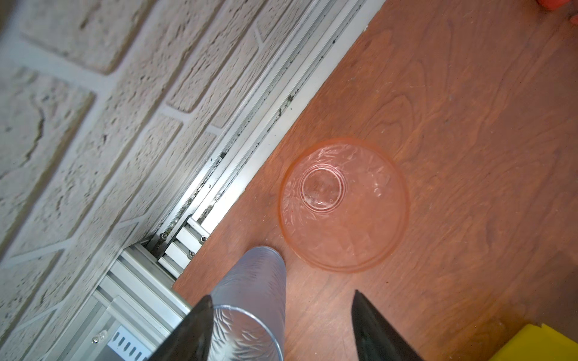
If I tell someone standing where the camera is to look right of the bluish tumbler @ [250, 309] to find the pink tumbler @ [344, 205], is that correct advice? yes
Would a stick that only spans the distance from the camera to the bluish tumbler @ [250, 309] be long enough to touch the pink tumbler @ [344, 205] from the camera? no
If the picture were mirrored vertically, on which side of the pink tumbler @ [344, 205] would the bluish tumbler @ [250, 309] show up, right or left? left
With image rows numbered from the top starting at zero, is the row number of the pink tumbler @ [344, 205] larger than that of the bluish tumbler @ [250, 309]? no
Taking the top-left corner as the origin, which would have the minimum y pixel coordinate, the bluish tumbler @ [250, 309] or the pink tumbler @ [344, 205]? the pink tumbler
